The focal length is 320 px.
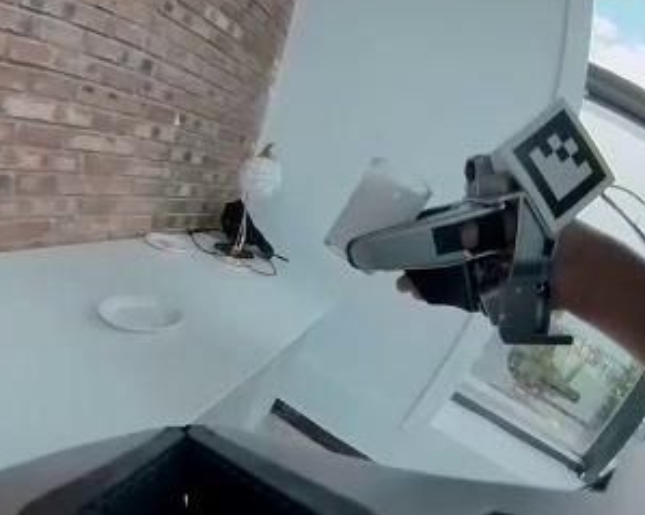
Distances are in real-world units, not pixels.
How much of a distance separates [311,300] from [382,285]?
1.407 ft

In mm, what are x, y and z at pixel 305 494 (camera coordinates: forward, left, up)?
(66, 0, -53)

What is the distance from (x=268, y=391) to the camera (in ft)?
4.166

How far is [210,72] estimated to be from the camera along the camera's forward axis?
3.169 feet

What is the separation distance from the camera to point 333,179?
1398 mm

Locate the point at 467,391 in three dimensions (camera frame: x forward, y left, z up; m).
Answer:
(1.572, -0.718, -0.609)

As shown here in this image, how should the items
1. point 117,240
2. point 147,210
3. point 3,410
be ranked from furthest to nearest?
point 147,210, point 117,240, point 3,410

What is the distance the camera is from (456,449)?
4.355ft

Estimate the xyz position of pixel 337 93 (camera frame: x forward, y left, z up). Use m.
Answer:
(1.343, -0.095, 0.672)

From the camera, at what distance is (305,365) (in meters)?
1.472

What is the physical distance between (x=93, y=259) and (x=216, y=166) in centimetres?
67.4

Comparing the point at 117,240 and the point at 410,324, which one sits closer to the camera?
the point at 117,240

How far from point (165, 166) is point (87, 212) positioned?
31.4 cm

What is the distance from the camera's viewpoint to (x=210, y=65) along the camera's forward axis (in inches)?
37.70

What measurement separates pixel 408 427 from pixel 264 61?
5.356ft

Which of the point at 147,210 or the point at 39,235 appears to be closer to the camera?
the point at 39,235

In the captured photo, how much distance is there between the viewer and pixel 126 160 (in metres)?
0.777

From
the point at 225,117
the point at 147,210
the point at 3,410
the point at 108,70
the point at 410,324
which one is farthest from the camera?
the point at 410,324

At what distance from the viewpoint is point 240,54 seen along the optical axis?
108.3 cm

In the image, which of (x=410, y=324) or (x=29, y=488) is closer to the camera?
(x=29, y=488)

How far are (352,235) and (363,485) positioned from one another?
0.196m

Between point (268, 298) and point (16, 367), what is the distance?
674 millimetres

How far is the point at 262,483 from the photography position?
7.0 centimetres
